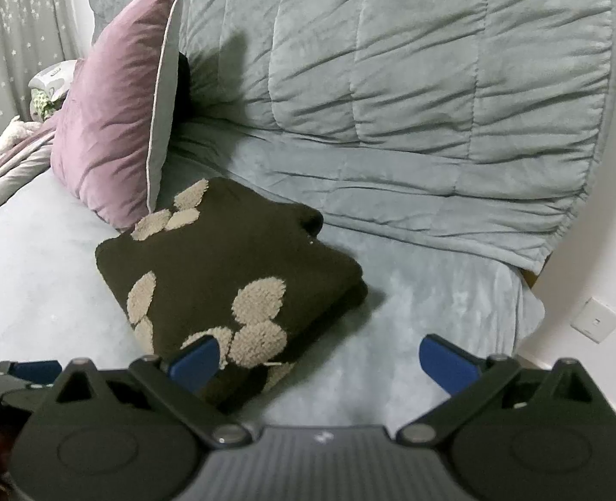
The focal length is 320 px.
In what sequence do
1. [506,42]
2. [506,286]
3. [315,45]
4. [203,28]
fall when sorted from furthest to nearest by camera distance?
[203,28], [315,45], [506,286], [506,42]

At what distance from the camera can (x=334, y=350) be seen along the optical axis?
0.906 ft

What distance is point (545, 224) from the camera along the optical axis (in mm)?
249

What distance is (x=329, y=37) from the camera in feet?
1.03

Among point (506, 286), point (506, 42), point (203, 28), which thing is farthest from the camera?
point (203, 28)

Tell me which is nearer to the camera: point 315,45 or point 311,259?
point 311,259

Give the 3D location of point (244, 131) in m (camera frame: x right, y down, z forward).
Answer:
(-0.108, -0.200, 0.507)

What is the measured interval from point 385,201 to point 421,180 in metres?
0.05

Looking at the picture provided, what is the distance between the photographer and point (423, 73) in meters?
0.26

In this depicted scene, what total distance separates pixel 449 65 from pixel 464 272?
0.20 m

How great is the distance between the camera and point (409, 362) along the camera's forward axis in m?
0.25

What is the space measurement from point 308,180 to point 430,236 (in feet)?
0.58

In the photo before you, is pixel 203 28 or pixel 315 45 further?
pixel 203 28

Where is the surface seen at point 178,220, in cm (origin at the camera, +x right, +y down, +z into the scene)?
(-14.1, -3.3, 32.9)

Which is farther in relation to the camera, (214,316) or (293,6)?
(293,6)

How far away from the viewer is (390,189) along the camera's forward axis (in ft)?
1.14

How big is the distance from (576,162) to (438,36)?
173mm

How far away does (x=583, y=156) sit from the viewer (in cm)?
19.5

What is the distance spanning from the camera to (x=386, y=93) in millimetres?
299

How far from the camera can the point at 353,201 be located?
0.36 m

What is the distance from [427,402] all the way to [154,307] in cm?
24.2

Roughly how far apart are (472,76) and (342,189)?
0.658 feet

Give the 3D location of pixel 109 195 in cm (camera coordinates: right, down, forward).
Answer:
(-29.3, -8.3, 40.3)
